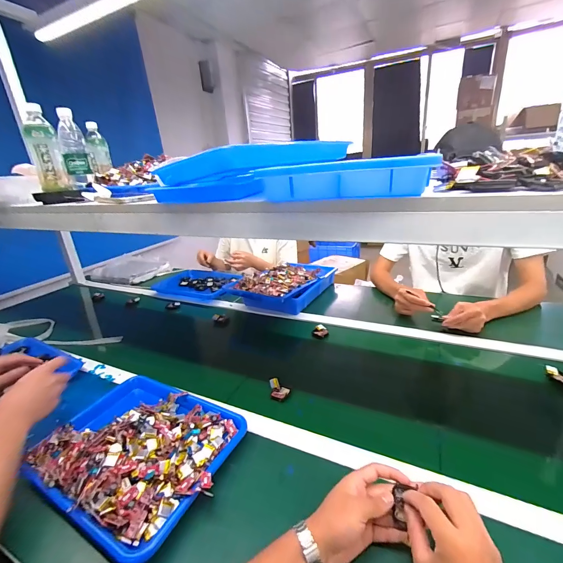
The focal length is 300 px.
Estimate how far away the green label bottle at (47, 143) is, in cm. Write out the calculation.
Opposite edges: (28, 102), (58, 191)
True size ~ 22.7 cm
Size in the image = sqrt((58 - 28)**2 + (191 - 102)**2) = 94 px
Depth = focal length * true size / size in the image = 300 * 22.7 / 94 = 72.4 cm
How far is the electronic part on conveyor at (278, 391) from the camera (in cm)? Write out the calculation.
Opposite edges: (277, 378), (277, 401)
True size ~ 5.1 cm
Size in the image = 401 - 378 = 23 px
Depth = focal length * true size / size in the image = 300 * 5.1 / 23 = 66.5 cm
